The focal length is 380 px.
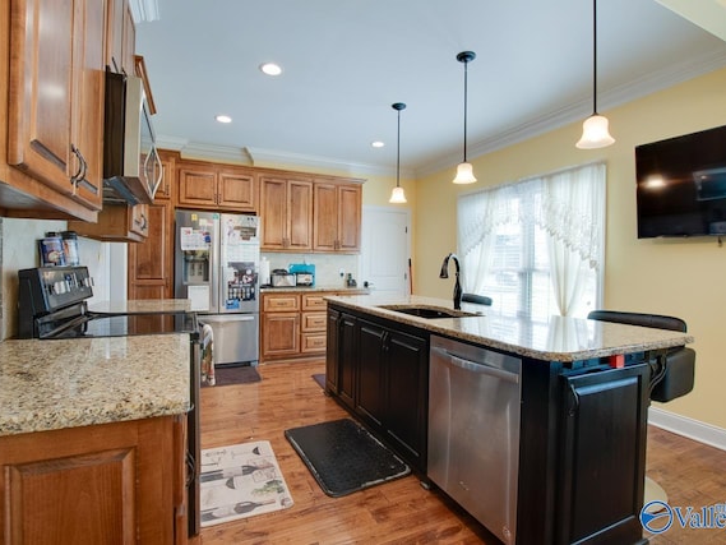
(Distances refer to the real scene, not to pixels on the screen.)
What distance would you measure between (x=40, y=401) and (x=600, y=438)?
6.00 ft

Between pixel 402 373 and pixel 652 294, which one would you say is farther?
pixel 652 294

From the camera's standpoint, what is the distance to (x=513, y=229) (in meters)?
4.27

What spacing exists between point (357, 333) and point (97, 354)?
1830 millimetres

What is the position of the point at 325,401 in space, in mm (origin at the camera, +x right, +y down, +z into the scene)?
(-330, 1142, 3336)

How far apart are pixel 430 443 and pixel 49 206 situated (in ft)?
6.30

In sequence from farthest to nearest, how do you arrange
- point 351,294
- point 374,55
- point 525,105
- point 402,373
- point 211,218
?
point 351,294 > point 211,218 > point 525,105 > point 374,55 > point 402,373

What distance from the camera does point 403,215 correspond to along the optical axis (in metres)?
5.97

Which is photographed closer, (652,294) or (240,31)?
(240,31)

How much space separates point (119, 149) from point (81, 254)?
133 centimetres

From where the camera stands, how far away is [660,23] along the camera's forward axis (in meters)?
2.32

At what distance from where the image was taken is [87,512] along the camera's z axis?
2.52 ft

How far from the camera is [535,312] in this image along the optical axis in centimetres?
400

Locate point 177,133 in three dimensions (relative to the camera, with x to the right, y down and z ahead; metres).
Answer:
(-2.15, -1.62, 4.35)

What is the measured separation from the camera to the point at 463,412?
1.78m

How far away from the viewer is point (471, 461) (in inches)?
68.4

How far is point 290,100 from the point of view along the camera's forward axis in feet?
11.2

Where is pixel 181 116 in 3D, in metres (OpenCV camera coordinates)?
(-1.87, -1.60, 3.85)

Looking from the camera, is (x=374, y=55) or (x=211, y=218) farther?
(x=211, y=218)

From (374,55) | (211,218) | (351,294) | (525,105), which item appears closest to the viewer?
(374,55)

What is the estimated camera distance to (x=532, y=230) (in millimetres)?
4018

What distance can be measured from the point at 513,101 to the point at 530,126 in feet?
2.15

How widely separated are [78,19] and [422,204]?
516 centimetres
